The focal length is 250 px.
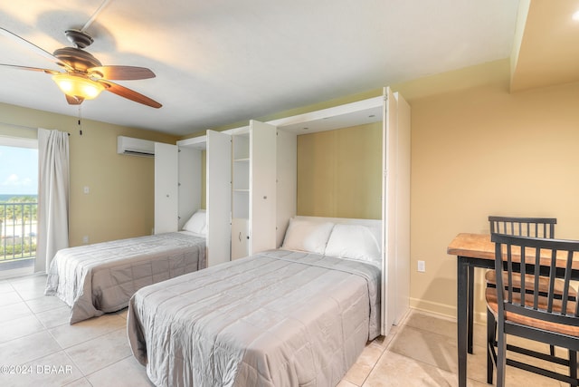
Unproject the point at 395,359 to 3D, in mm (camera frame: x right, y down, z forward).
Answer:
(776, 1208, 1850)

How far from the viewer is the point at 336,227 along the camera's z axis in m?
2.85

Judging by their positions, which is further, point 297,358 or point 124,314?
point 124,314

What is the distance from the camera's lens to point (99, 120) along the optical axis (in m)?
4.08

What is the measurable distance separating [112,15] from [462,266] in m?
2.64

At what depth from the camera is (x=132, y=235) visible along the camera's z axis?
455 cm

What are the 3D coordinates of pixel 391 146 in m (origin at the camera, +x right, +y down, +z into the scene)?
(0.85, -0.39, 2.11)

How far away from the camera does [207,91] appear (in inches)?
115

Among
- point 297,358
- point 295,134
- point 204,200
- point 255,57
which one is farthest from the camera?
point 204,200

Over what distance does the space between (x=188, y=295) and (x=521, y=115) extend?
296 cm

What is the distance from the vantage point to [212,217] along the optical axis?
3379 millimetres

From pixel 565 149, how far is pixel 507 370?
172 cm

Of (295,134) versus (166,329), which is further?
(295,134)

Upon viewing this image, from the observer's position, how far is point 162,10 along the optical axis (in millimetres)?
1588

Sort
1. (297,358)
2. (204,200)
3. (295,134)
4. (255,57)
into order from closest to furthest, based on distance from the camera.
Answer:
(297,358), (255,57), (295,134), (204,200)

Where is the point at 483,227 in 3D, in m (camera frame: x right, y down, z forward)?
(1.74, 0.30, 2.28)

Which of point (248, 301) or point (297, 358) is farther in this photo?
point (248, 301)

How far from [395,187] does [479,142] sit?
897 millimetres

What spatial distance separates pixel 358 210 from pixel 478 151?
1.26 metres

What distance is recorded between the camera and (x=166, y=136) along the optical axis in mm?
5051

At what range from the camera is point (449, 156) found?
7.98ft

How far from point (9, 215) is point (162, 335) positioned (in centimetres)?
416

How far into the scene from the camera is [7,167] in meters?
3.65
